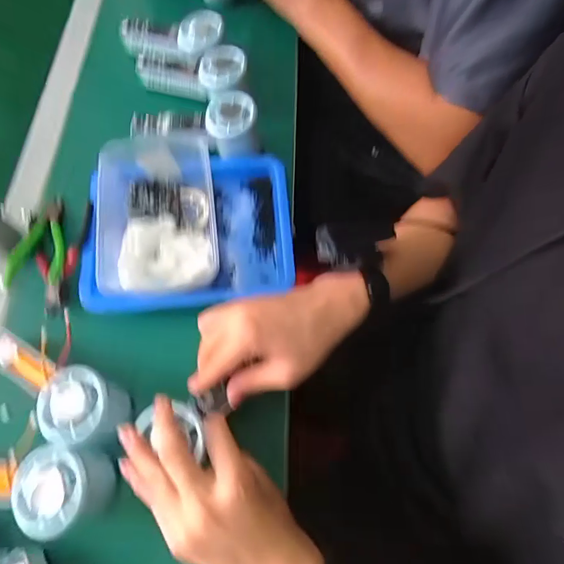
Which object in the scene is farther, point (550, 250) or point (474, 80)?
point (474, 80)

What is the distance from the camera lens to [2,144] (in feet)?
4.269

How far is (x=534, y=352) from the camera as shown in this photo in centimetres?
24.5

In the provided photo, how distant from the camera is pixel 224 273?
1.435 ft

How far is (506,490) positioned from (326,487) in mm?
222

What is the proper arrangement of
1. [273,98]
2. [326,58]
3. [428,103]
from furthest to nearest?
[273,98] > [326,58] > [428,103]

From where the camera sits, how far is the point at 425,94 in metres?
0.409

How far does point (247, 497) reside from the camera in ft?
0.891

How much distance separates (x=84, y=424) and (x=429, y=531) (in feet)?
1.194

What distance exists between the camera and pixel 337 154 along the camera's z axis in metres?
0.689

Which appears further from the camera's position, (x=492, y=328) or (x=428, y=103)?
(x=428, y=103)

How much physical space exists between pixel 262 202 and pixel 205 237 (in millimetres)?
90

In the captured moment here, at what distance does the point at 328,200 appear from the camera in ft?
2.535

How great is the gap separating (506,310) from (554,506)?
0.122m

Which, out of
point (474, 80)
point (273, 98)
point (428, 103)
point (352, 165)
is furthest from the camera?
point (352, 165)

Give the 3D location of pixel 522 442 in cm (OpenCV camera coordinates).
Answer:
(15.7, 10.4, 25.9)

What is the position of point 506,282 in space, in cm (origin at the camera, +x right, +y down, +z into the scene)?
(15.2, 0.0, 27.0)

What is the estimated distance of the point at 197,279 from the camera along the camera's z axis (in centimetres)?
37.7

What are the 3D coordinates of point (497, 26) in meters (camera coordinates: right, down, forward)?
(0.181, -0.215, 0.335)

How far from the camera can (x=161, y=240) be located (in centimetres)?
42.2

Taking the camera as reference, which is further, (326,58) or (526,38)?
(326,58)

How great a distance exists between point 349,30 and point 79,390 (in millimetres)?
480

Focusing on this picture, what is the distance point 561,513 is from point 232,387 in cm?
24.0
